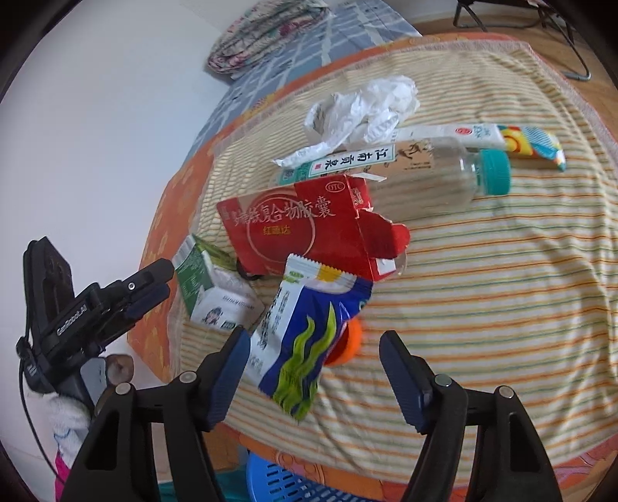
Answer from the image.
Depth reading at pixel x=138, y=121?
26.3 inches.
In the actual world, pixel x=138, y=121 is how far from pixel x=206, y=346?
40.7 inches.
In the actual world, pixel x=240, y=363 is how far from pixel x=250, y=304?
4.5 inches.
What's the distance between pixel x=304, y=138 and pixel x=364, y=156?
6.6 inches.
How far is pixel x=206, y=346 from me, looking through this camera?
10.5 inches.
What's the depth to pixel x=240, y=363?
3.9 inches.
